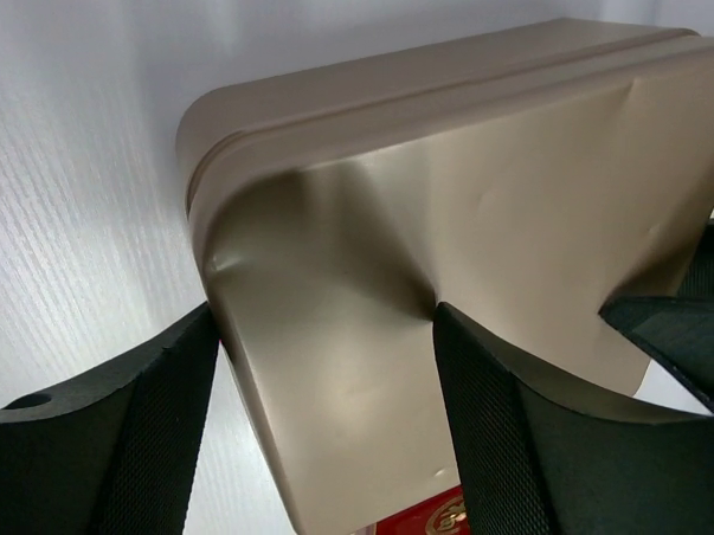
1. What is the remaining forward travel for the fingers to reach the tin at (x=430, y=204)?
8 millimetres.
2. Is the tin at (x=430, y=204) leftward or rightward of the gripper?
Right.
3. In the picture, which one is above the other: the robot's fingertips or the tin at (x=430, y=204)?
The tin at (x=430, y=204).
